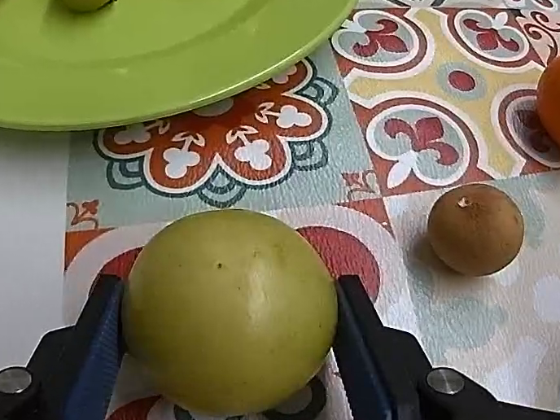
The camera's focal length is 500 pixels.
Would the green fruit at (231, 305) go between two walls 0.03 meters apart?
No.
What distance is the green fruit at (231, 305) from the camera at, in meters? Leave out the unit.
0.091
